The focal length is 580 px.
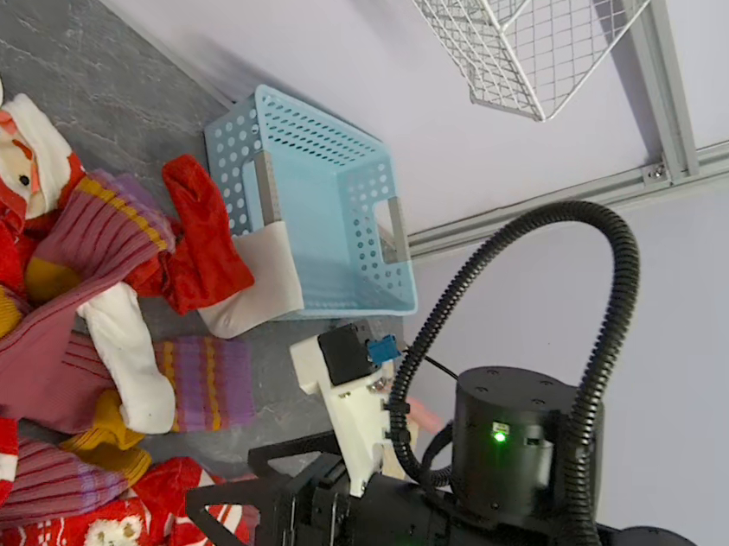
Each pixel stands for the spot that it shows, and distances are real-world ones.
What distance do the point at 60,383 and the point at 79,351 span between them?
0.027 meters

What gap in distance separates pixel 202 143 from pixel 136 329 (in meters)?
0.235

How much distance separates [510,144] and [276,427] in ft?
1.534

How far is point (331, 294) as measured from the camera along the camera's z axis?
28.92 inches

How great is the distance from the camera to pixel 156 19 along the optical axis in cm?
55.9

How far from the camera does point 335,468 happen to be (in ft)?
1.061

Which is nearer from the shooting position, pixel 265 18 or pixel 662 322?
pixel 265 18

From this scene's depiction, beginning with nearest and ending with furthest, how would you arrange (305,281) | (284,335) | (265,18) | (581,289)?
(265,18)
(284,335)
(305,281)
(581,289)

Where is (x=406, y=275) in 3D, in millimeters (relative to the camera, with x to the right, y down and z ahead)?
(46, 4, 768)

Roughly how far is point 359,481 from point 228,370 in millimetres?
245

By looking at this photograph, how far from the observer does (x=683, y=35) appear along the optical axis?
654 millimetres

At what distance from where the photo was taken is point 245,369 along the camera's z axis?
0.548 metres

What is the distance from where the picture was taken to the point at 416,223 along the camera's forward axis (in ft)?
3.249

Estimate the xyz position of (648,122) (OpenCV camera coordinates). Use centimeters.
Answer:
(33.2, -17.0, 79.6)

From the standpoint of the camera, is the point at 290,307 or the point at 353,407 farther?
the point at 290,307

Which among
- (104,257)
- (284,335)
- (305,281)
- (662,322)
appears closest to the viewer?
(104,257)

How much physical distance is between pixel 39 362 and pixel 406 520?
24.1 cm

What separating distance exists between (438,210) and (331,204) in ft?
0.773

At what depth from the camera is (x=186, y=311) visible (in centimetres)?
46.5

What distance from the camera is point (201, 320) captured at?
0.520 meters

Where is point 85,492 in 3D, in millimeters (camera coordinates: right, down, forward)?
(-175, 130, 336)

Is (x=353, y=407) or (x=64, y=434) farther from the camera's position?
(x=64, y=434)

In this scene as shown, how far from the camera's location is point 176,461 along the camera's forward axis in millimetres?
410
